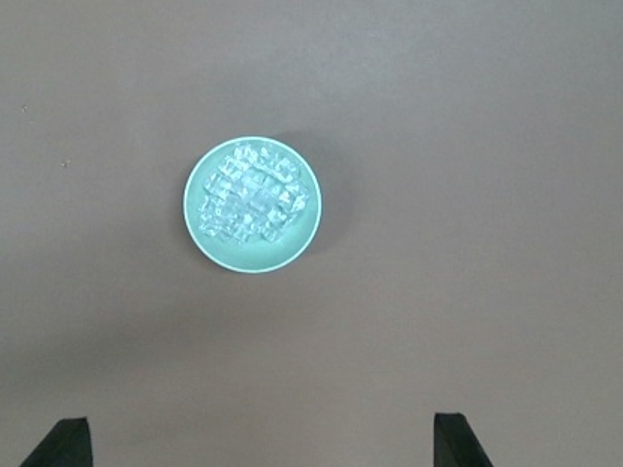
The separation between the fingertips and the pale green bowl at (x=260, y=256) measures 16.9 inches.
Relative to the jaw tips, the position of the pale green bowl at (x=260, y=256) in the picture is higher.
